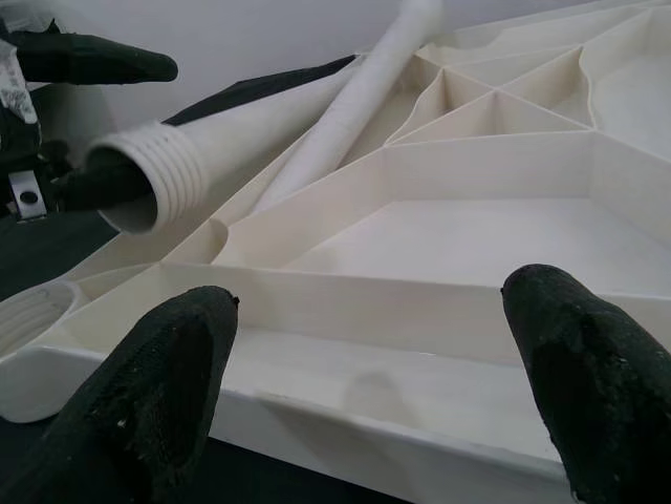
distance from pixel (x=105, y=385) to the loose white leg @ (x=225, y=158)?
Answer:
It's about 8 in.
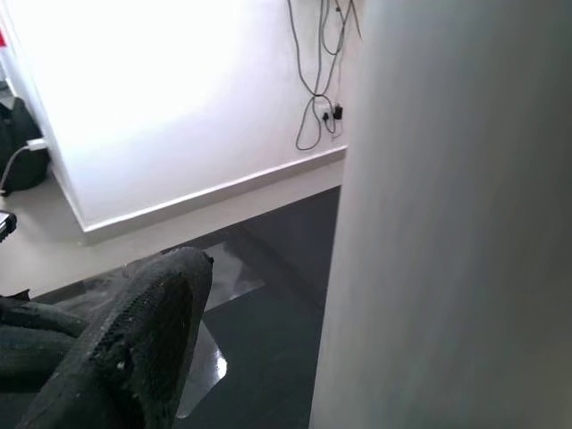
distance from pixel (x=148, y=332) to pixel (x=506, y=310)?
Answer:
It's about 2 in.
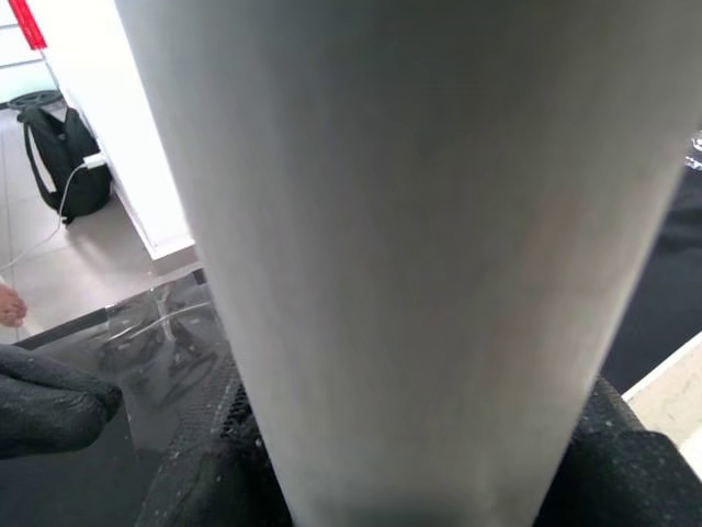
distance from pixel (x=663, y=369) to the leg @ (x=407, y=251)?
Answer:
It's about 7 in.
